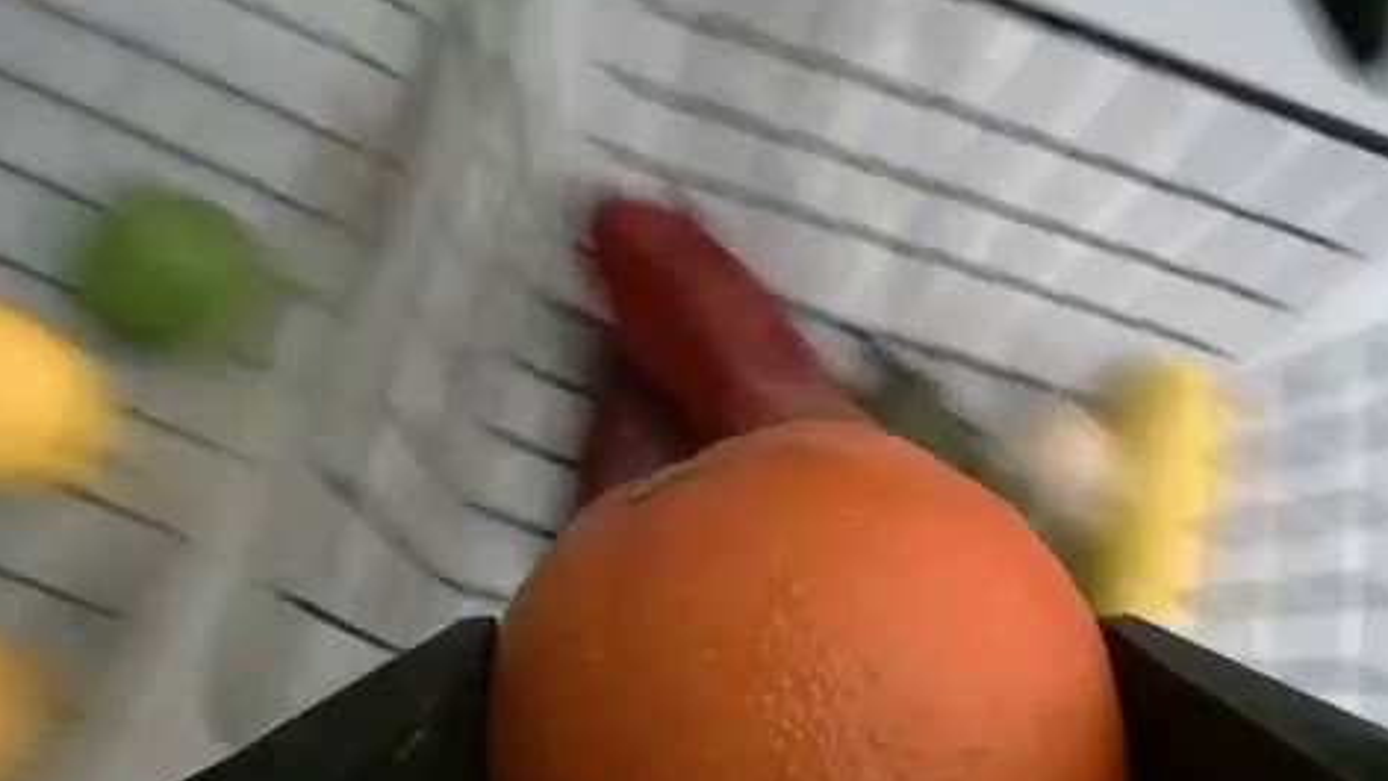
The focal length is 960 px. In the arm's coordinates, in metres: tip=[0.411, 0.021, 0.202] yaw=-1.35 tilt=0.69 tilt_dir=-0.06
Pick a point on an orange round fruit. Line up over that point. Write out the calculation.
Orange round fruit: pixel (811, 738)
Where the gripper would land: (802, 663)
Error right in the image ≈ -0.009 m
Error up in the image ≈ -0.010 m
Image right, in the arm's axes = (cos(yaw), sin(yaw)) = (cos(-1.35), sin(-1.35)) = (0.219, -0.976)
Image up, in the arm's axes = (-sin(yaw), cos(yaw)) = (0.976, 0.219)
Move = error right × image right + error up × image up = -0.009 × (0.219, -0.976) + (-0.010) × (0.976, 0.219) = (-0.012, 0.007) m
Goal = tip + move = (0.411, 0.021) + (-0.012, 0.007) = (0.399, 0.028) m
Length of the move = √((-0.012)² + 0.007²) = 0.014 m
Lined up before moving (within 0.02 m)? 0.014 < 0.02, so yes
